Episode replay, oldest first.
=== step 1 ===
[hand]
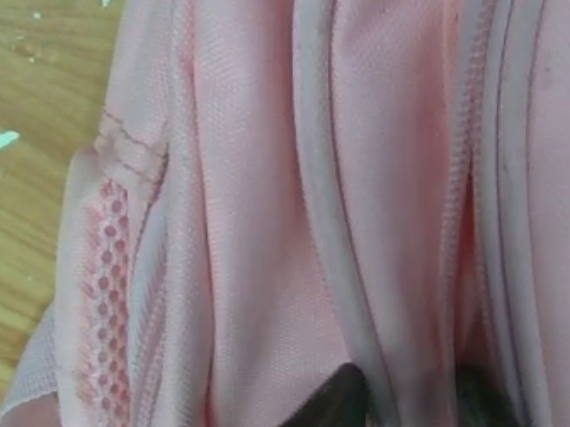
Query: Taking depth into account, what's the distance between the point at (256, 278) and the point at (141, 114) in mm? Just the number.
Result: 39
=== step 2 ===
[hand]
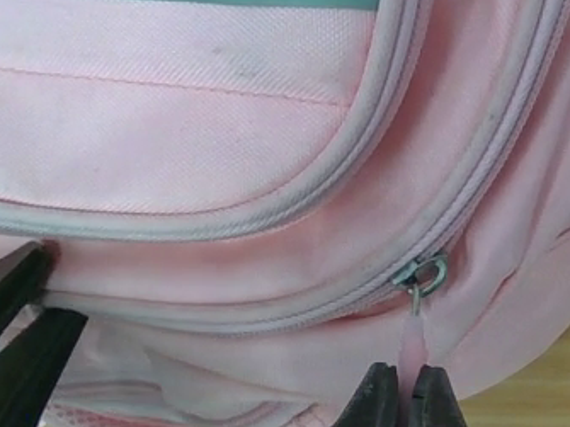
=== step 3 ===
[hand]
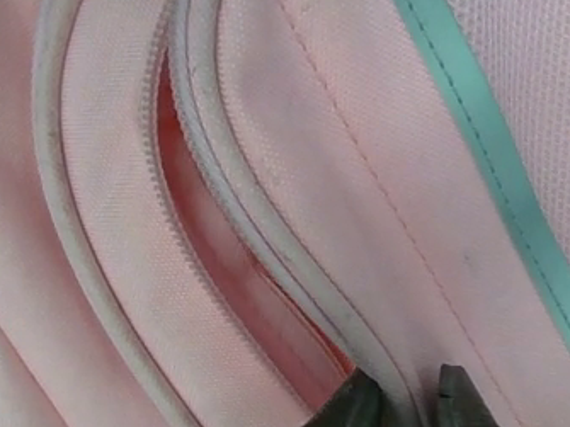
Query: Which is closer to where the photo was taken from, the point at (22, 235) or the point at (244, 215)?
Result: point at (244, 215)
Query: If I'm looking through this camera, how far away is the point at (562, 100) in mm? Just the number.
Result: 144
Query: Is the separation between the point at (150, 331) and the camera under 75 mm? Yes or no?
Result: no
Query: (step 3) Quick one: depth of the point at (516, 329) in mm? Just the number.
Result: 146
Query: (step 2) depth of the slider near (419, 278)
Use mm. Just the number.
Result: 164
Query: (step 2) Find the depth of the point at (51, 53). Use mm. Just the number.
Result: 187
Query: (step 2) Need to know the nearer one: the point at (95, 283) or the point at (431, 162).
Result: point at (431, 162)
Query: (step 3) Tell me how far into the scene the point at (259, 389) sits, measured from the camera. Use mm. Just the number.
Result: 155
